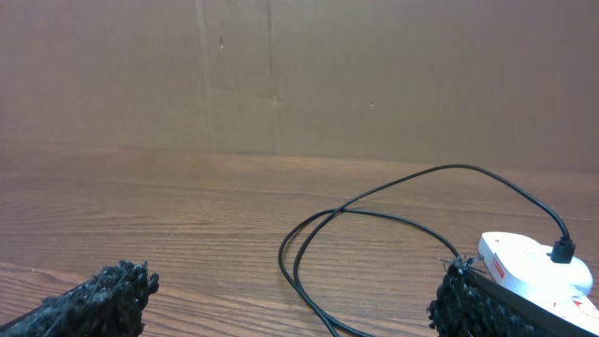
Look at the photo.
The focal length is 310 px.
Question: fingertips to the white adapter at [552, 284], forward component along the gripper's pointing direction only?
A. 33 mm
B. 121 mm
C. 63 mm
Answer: B

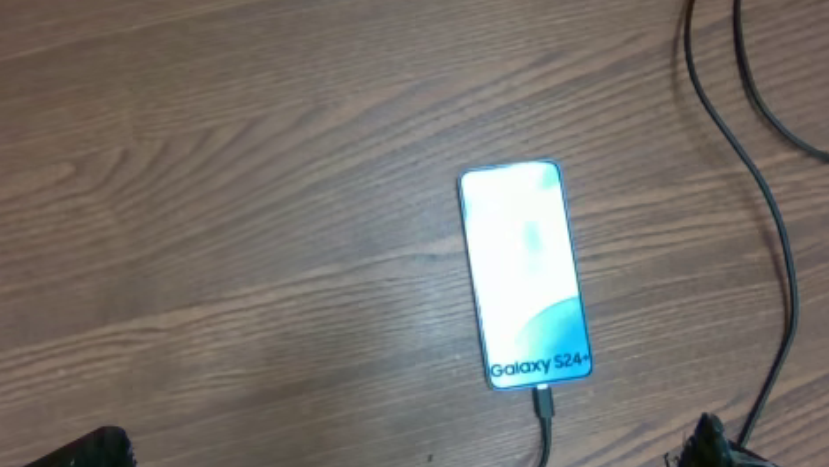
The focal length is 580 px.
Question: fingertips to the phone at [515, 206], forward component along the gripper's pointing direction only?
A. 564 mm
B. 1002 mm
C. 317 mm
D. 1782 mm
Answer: C

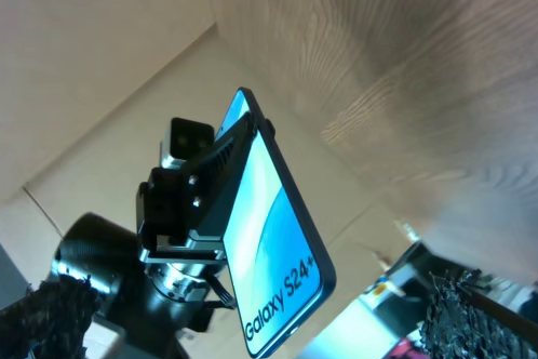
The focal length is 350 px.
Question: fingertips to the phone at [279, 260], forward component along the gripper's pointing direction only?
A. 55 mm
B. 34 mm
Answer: A

